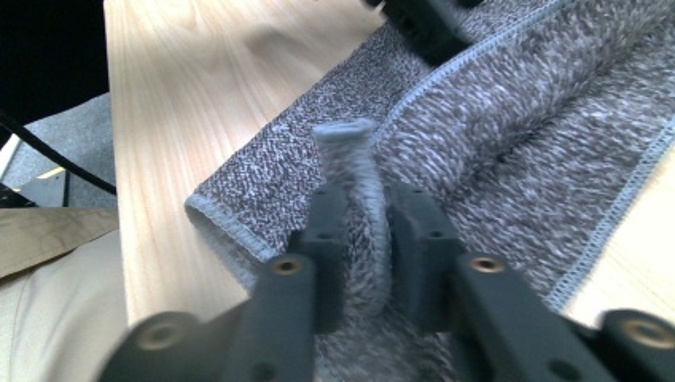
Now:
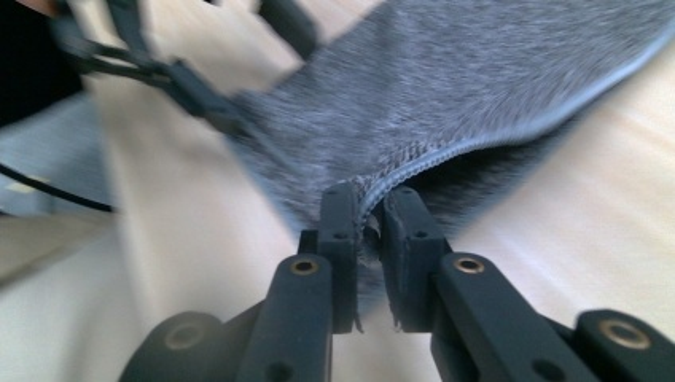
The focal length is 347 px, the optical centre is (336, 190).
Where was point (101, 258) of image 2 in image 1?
[92, 264]
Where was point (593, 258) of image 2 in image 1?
out of view
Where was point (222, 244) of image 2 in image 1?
[221, 268]
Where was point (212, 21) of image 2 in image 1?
[239, 16]
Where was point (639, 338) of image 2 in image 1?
on the gripper
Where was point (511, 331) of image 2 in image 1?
on the gripper
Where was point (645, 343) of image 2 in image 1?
on the gripper
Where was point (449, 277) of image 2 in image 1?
on the gripper
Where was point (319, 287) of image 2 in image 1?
on the gripper
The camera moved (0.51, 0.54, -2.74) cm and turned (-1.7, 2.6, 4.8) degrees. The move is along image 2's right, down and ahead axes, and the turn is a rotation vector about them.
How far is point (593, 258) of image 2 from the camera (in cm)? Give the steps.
Match in image 1: out of view, so can't triangulate
Depth by eye ≈ 12.8 cm
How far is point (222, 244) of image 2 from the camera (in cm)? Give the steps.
Match in image 1: (221, 268)
Lens distortion: small
Corrected for the turn = (221, 268) rotated by (1.7, -2.6, -4.8) degrees = (211, 268)
Parallax in y = 268 − 244 = 24 px
Pixels from centre = 268 − 190 = 78 px
Depth = (focal length × move down − pixels from centre × move ahead) ÷ parallax = (347 × 0.54 − 78 × (-2.74)) ÷ 24 = (187.38 − (-213.72)) ÷ 24 = 401.1 ÷ 24 = 16.7 cm
